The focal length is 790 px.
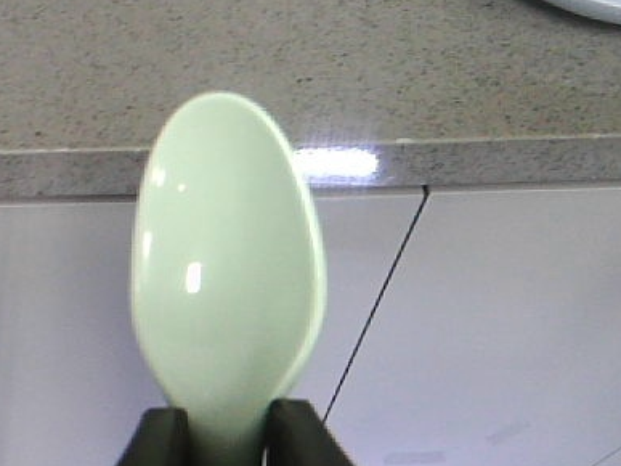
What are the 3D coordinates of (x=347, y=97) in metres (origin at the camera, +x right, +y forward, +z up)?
(0.021, 0.465, 0.078)

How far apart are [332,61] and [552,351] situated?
1.307 feet

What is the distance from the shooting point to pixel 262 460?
11.4cm

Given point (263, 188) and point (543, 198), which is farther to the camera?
point (543, 198)

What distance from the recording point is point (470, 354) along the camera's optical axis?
73.8cm

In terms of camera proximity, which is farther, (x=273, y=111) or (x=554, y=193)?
(x=554, y=193)

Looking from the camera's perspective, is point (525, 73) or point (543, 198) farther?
point (543, 198)

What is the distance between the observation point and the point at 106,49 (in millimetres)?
462

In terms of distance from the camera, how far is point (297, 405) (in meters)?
0.114

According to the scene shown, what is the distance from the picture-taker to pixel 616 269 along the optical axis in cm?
62.4

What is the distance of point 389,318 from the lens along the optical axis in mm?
661

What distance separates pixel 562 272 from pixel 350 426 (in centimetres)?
34.5

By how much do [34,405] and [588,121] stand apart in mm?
535

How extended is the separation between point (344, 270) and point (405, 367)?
204 millimetres

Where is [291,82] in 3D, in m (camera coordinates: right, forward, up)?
(-0.012, 0.465, 0.087)

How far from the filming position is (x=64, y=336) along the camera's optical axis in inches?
24.16

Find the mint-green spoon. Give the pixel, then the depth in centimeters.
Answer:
(228, 277), 12.5 centimeters

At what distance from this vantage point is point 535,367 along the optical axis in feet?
2.559
